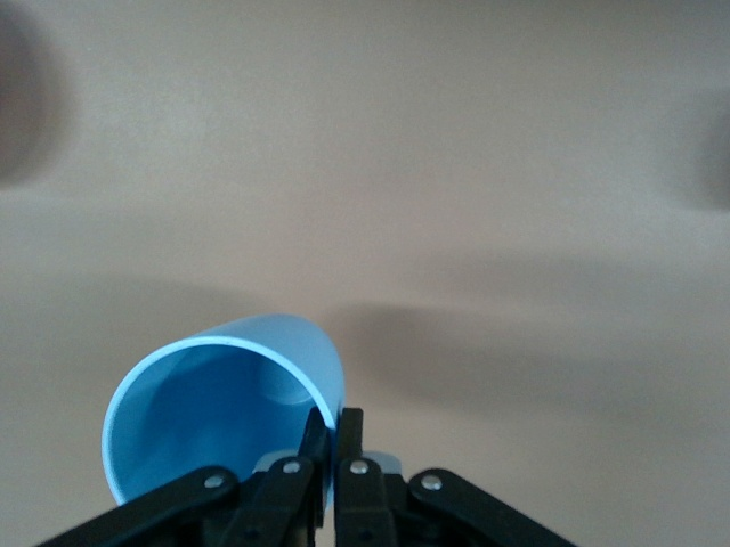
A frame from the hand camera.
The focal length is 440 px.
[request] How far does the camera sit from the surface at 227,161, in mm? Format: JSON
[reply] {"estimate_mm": 314}
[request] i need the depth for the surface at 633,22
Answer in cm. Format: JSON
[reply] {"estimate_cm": 28.6}
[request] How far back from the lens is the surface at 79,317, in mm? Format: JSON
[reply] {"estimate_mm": 343}
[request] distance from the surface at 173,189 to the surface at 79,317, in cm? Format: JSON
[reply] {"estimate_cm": 13.0}
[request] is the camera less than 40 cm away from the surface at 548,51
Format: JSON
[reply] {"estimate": true}
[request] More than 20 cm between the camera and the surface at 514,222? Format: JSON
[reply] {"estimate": true}
